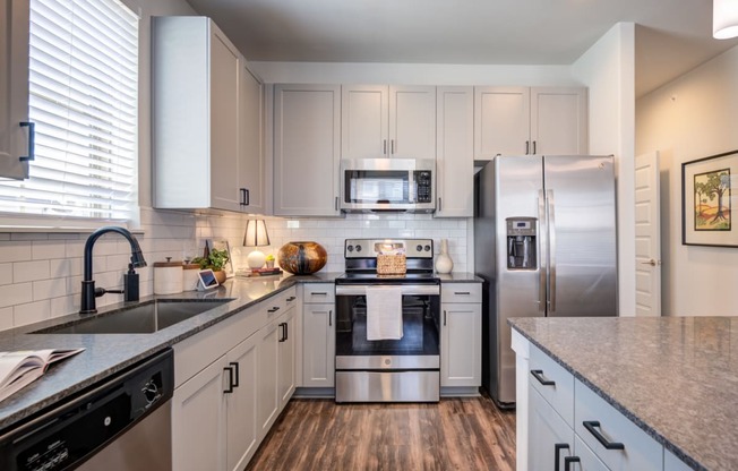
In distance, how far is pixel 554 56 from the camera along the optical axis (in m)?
3.08

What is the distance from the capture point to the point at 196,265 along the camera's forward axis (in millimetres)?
2170

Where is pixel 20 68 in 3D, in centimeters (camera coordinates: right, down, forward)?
(-93, -44, 97)

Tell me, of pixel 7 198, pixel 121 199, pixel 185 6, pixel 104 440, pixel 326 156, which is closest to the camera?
pixel 104 440

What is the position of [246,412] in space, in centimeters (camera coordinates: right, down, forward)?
(-60, 87, 178)

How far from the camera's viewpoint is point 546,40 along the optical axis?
2822mm

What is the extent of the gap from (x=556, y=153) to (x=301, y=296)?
7.78ft

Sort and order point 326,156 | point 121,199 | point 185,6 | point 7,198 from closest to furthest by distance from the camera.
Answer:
point 7,198
point 121,199
point 185,6
point 326,156

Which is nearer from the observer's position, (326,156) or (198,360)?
(198,360)

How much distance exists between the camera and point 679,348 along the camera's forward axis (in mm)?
1080

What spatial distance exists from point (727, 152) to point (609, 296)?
1.75 metres

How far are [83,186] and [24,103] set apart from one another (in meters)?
0.68

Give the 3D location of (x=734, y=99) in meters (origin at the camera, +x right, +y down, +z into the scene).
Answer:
(2.96, -1.10, 2.95)

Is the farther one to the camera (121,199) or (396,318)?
(396,318)

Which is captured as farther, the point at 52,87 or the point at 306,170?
the point at 306,170

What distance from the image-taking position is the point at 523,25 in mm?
2617

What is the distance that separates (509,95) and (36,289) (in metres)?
3.21

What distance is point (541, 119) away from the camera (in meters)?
3.02

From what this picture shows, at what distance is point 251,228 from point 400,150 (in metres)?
1.42

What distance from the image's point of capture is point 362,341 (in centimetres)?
269

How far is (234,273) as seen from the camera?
9.64ft

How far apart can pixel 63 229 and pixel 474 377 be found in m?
2.61

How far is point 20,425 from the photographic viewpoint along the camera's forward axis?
67 centimetres
